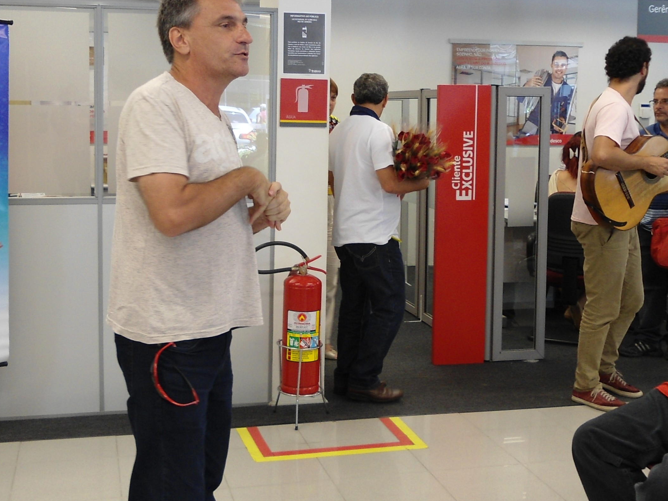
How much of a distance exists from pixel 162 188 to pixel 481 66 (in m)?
8.57

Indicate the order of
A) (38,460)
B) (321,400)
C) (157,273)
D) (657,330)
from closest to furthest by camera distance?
(157,273)
(38,460)
(321,400)
(657,330)

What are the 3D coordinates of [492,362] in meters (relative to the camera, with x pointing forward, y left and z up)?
(5.93, -0.99, -0.70)

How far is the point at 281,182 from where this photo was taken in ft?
15.8

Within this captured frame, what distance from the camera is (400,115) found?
7597 millimetres

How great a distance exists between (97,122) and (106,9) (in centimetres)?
52

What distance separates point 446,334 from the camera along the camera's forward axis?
584 centimetres

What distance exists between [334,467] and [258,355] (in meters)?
1.03

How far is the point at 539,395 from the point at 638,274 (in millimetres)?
857

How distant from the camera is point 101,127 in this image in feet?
14.9

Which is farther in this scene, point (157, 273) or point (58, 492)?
point (58, 492)

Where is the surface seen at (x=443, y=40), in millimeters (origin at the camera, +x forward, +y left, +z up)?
(10034, -1129, 2169)

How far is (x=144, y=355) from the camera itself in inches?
82.4

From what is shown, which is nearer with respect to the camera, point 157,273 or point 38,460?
point 157,273

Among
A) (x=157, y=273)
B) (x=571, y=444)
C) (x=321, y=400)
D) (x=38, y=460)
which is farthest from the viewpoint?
(x=321, y=400)

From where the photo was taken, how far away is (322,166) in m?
4.84

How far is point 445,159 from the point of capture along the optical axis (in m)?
4.93

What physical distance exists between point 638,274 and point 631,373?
111 centimetres

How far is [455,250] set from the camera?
5814 millimetres

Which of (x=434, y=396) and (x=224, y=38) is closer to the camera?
(x=224, y=38)

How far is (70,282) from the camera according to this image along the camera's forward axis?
15.0ft

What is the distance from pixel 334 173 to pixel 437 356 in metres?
1.37

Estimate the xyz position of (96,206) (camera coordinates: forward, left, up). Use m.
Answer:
(4.57, 1.14, 0.21)
